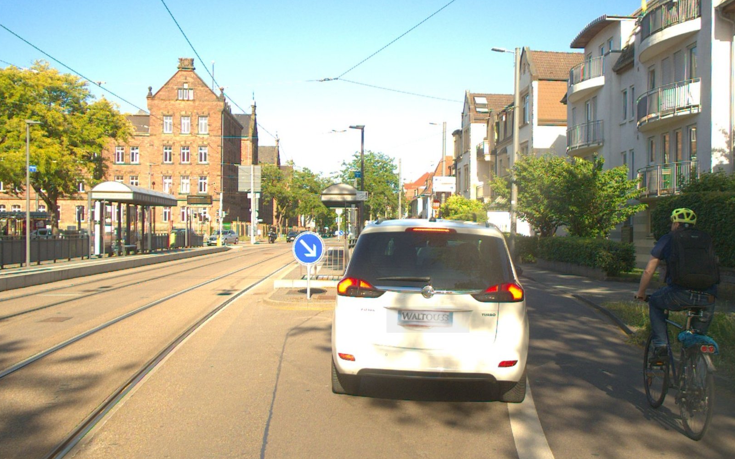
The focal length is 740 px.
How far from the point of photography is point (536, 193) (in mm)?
33552

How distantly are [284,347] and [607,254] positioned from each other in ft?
52.9

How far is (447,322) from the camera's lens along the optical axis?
6217mm

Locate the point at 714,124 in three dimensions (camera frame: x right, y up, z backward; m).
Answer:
(11.74, 3.40, -24.51)

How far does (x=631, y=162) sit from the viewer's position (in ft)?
108

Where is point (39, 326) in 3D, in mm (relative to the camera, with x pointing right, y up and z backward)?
(-5234, -1473, -11961)

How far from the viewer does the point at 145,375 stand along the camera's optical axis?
7858 millimetres

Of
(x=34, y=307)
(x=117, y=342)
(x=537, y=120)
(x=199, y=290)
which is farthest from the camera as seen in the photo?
(x=537, y=120)

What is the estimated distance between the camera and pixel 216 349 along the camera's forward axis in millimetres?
9514

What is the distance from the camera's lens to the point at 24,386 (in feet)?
24.3

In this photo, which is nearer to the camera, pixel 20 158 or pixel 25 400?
pixel 25 400

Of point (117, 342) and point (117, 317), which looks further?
point (117, 317)

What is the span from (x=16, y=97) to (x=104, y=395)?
2046 inches

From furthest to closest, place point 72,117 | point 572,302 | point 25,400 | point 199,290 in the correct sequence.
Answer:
point 72,117 > point 199,290 > point 572,302 > point 25,400

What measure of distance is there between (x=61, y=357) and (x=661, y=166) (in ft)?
82.4

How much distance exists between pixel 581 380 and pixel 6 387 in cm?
588

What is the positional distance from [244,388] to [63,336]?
4813 millimetres

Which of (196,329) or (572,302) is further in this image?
(572,302)

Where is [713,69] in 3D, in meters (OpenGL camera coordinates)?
(11.75, 5.20, -24.55)

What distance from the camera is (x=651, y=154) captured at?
29.8 meters

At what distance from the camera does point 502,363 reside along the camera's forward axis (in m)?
6.07

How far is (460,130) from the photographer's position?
74.8 metres

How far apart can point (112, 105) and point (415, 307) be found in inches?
2169
